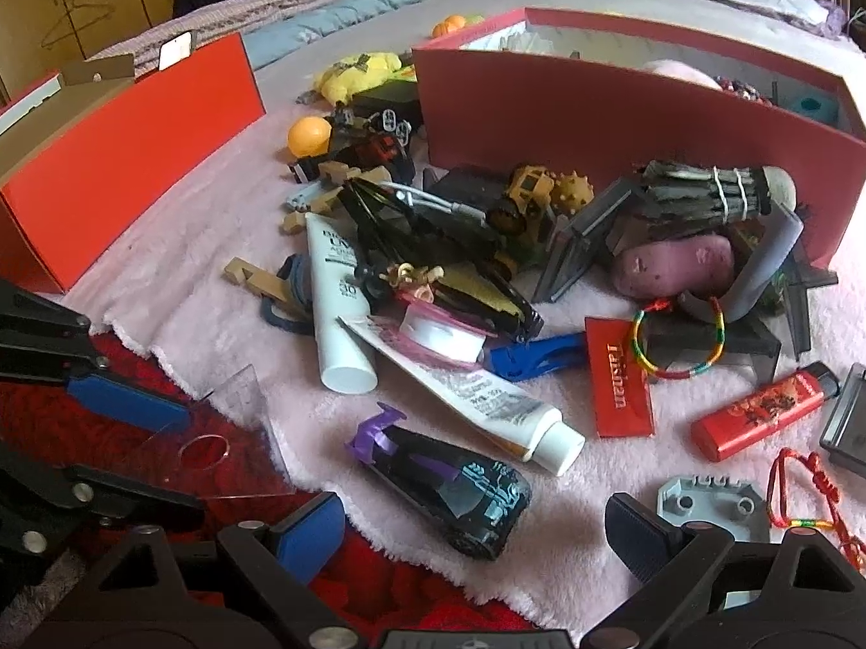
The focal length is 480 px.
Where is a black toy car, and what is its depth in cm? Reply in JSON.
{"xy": [451, 490], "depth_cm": 15.9}
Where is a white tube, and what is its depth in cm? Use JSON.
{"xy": [335, 303], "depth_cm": 21.4}
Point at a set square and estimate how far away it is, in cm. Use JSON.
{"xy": [226, 445], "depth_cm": 19.5}
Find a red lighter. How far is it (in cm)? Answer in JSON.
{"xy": [766, 414], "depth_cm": 17.0}
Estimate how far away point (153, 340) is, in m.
0.234
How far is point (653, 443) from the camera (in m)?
0.178
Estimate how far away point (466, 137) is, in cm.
28.7
